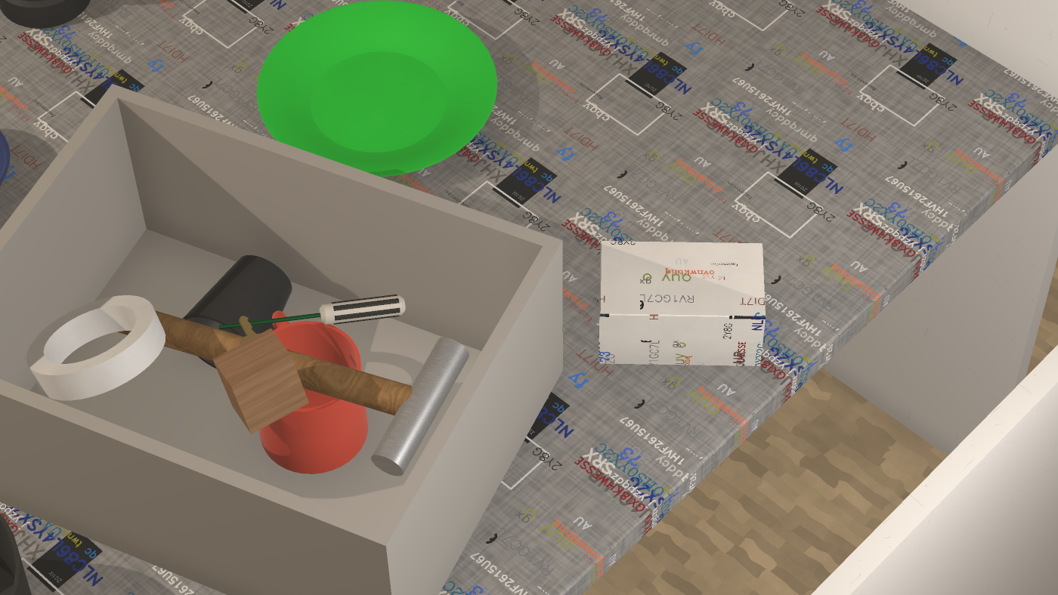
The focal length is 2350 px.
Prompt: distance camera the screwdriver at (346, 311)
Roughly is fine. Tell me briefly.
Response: Maybe 1.8 metres.

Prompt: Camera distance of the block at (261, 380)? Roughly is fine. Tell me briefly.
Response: Maybe 1.7 metres.

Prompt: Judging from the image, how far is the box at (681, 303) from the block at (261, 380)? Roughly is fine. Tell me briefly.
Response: Close to 0.4 metres.

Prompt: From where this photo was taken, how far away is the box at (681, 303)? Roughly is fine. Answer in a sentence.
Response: The depth is 1.9 metres.

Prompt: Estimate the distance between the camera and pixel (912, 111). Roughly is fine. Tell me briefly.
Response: 2.1 metres or so.

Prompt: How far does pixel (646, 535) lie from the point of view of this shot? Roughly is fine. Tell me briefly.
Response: 2.5 metres from the camera.

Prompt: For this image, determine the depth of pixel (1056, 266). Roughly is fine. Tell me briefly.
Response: 2.8 metres.

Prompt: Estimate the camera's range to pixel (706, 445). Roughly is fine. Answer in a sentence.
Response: That's 1.9 metres.

